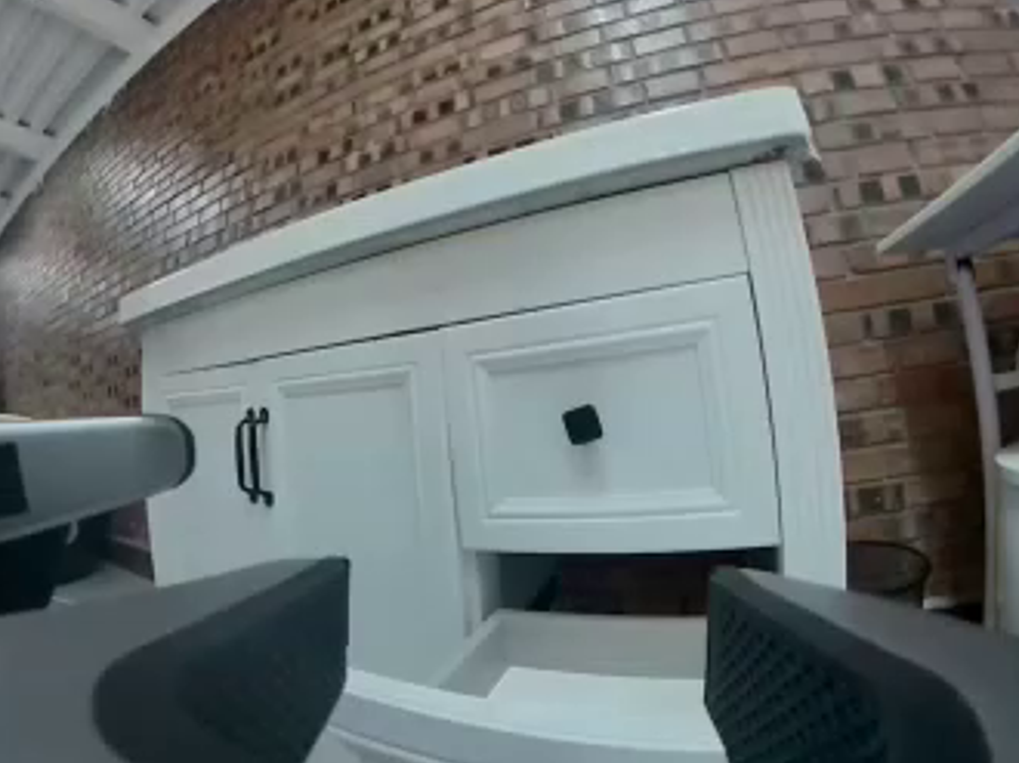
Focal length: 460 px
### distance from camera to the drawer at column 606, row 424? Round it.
39 centimetres

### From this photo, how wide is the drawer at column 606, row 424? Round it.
28 centimetres

